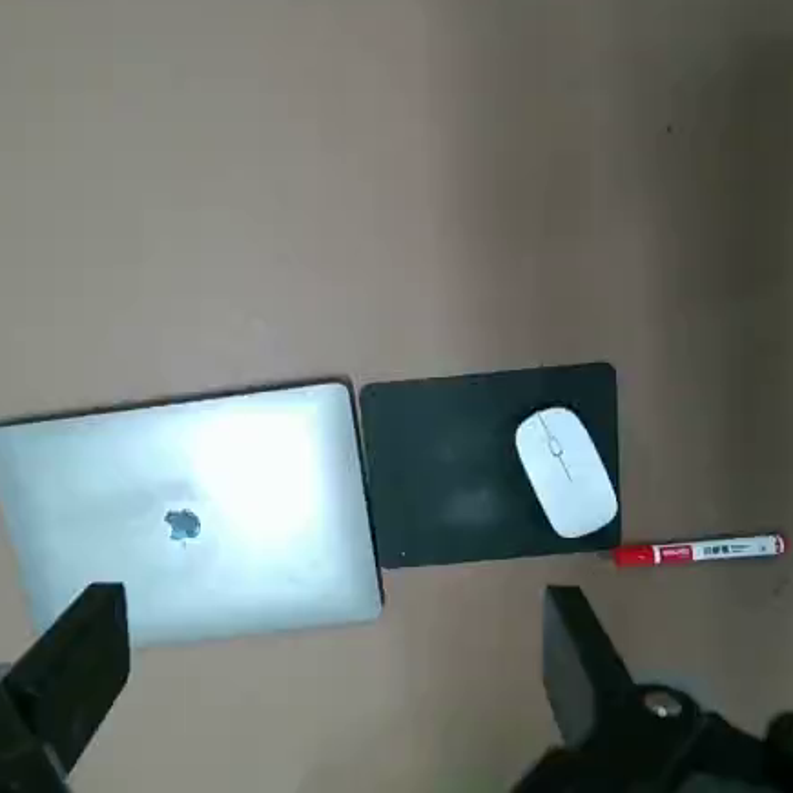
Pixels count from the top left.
Q1. what sideways move puts the gripper in line with the white rounded mouse? No need to be exact.
A1. 6 in right

Q2. How far does the arm still need to advance before the fingertips are even with the white rounded mouse? No need to be exact.
A2. 16 in

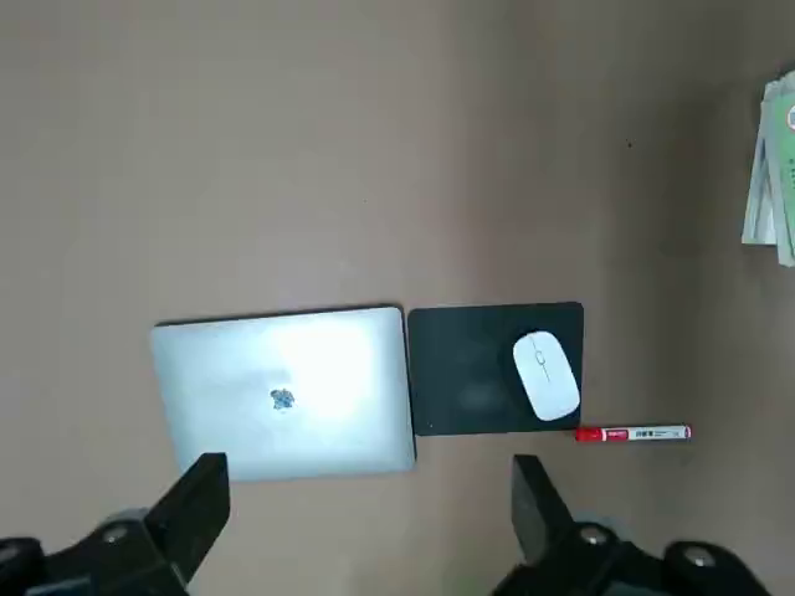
Q3. what sideways move puts the gripper in line with the white rounded mouse? No need to be exact.
A3. 6 in right

Q4. How far does the arm still need to advance before the fingertips are even with the silver-grey laptop? No need to be exact.
A4. 16 in

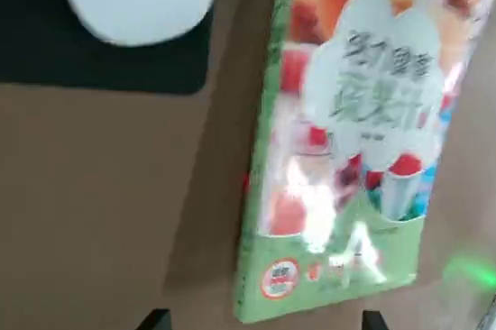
Q5. what sideways move puts the gripper in line with the white rounded mouse? No need to be exact.
A5. 2 in left

